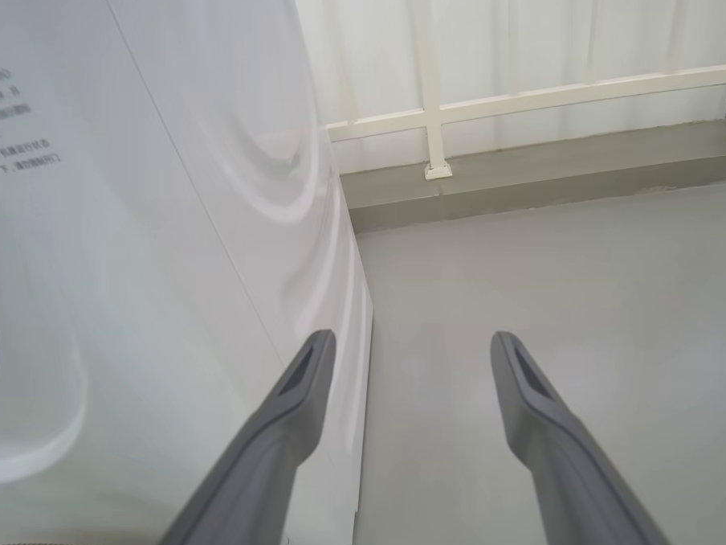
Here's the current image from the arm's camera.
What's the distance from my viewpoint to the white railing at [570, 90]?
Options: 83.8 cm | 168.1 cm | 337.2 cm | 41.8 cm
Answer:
83.8 cm
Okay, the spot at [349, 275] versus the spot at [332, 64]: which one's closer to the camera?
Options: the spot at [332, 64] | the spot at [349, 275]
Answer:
the spot at [349, 275]
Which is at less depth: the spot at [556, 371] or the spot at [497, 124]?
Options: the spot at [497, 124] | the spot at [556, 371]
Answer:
the spot at [556, 371]
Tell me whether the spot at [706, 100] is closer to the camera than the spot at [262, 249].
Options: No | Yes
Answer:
No
